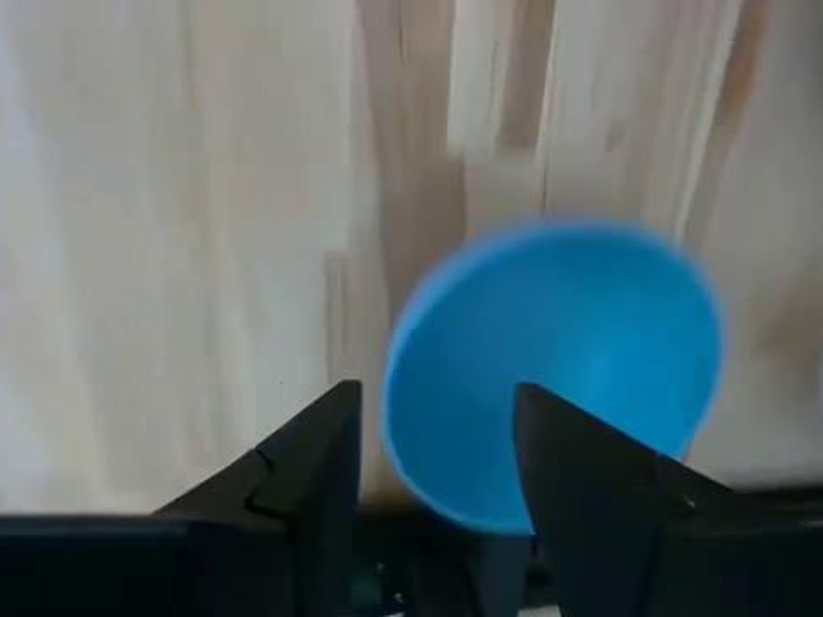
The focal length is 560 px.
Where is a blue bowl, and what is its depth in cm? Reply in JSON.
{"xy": [556, 371], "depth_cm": 29.2}
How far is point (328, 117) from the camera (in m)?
0.24
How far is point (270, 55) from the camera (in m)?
0.23
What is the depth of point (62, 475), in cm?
29.8
